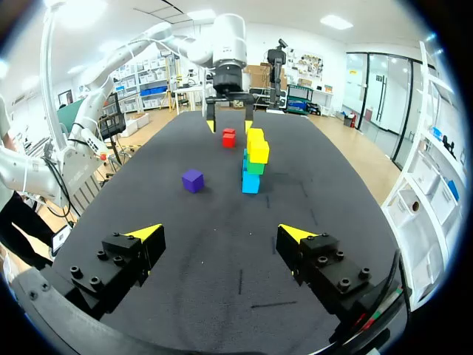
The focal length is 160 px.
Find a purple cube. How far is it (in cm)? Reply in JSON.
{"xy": [193, 179], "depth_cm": 28.2}
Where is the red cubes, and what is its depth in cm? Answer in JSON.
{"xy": [228, 138], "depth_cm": 43.0}
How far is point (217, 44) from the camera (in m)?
0.32
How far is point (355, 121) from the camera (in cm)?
318.2
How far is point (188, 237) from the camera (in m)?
0.22
